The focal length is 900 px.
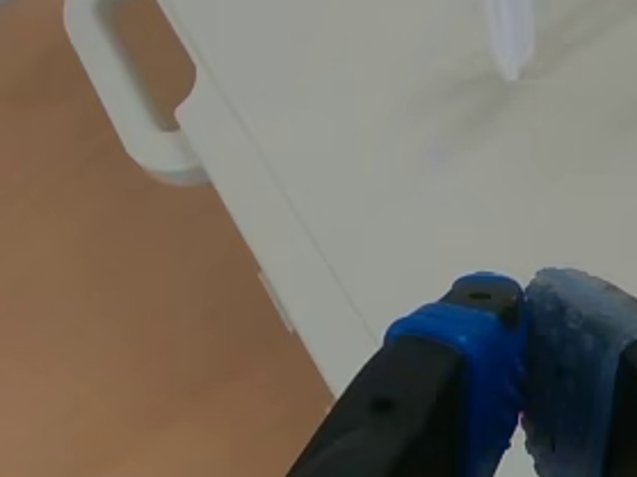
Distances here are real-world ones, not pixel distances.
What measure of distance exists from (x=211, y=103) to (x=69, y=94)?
40.9 cm

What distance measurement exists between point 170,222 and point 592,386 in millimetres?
560

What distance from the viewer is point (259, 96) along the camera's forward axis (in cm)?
36.2

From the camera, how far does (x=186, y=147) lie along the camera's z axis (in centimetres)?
38.1

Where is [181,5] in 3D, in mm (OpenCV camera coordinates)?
(-57, -100, 402)

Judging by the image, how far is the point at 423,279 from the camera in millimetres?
300

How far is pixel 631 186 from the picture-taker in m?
0.284

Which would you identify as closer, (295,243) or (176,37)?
(295,243)

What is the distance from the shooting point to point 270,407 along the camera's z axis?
21.92 inches

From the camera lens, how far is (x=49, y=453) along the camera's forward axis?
2.003ft

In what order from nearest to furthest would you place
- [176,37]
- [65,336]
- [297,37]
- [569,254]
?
[569,254]
[297,37]
[176,37]
[65,336]

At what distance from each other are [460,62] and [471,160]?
0.140ft

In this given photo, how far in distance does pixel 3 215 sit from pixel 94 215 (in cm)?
8.5

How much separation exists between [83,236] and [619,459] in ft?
2.004

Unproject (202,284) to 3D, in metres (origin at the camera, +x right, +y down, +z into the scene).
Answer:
(-0.076, 0.031, 0.616)

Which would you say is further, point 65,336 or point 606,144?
point 65,336

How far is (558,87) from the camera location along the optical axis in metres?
0.311

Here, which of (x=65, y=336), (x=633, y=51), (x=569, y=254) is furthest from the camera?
(x=65, y=336)

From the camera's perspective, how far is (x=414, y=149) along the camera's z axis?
324 mm

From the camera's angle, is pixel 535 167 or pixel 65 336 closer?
pixel 535 167

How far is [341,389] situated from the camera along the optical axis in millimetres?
295

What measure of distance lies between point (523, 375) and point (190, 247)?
52.2 cm

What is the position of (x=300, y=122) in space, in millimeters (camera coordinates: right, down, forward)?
(-6, -44, 349)
